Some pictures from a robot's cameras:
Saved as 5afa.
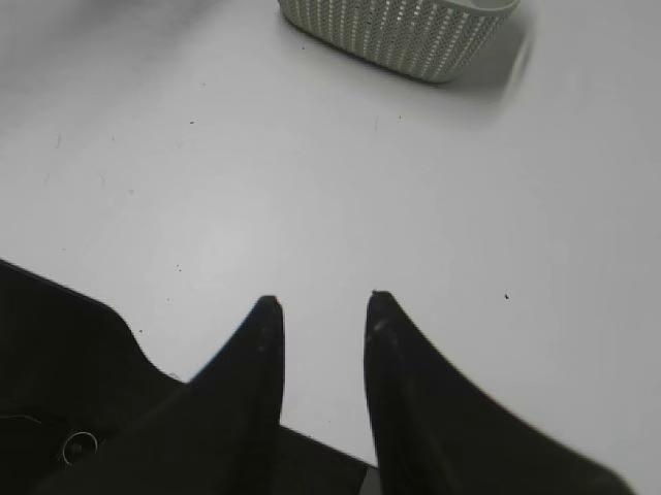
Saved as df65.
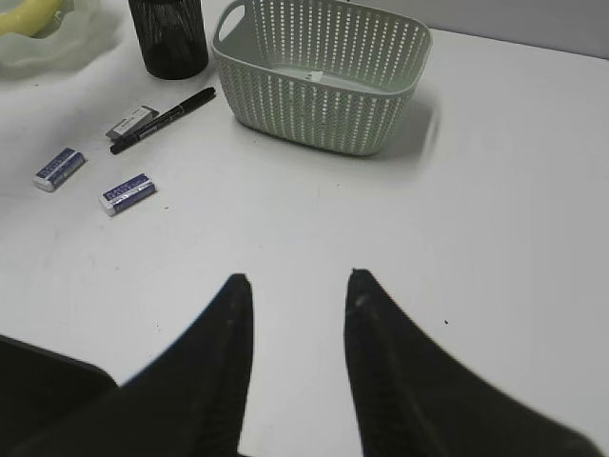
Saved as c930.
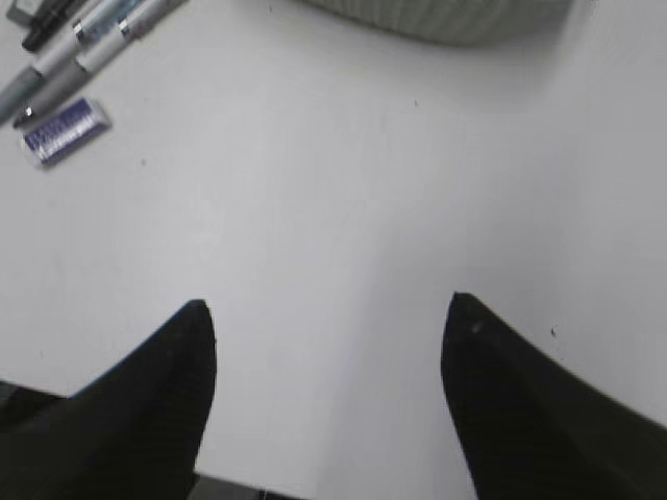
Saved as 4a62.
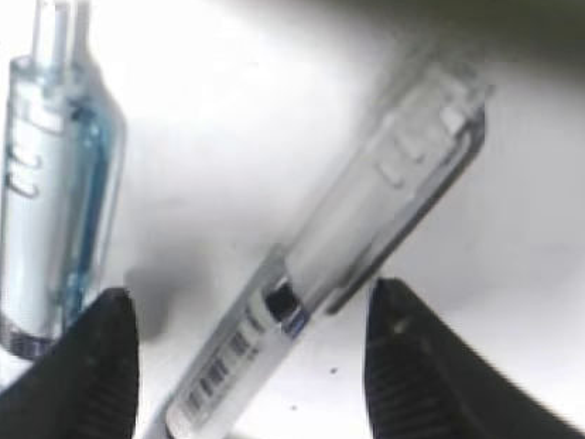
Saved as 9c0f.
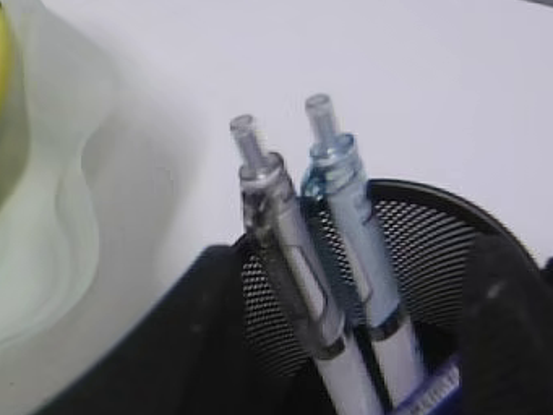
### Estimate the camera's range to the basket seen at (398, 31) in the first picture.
approximately 38.4 centimetres

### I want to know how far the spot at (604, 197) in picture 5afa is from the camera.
approximately 39.9 centimetres

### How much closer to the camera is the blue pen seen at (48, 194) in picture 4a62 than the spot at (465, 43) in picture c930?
19.9 centimetres

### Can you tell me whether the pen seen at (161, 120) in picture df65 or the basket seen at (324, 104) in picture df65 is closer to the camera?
the basket

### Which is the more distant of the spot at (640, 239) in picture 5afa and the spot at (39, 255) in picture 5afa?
the spot at (640, 239) in picture 5afa

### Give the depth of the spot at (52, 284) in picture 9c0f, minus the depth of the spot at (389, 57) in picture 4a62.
18.8 centimetres

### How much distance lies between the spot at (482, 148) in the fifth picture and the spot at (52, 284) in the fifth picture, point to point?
approximately 15.9 centimetres

